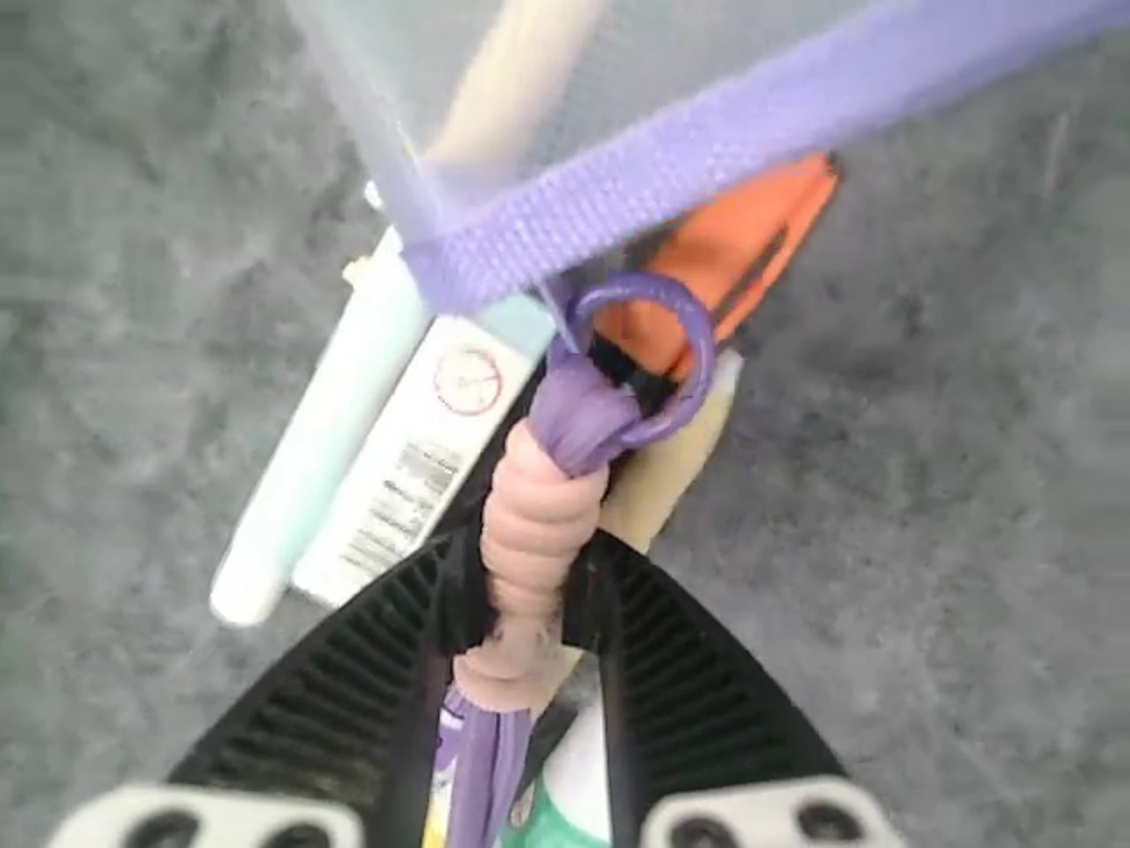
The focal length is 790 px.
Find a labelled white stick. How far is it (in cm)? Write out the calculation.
Pixel: (433, 467)
Opposite edges: (378, 420), (467, 478)
Apparent size = √((467 − 378)² + (478 − 420)²) = 106 px
Physical size ≈ 1.6 cm
Depth = focal length × physical size / apparent size = 790 × 1.6 / 106 = 11.9 cm
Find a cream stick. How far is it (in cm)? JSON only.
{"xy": [514, 73], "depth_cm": 12.0}
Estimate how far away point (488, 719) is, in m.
0.132
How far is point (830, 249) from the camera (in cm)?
13.1
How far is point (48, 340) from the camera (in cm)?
13.4
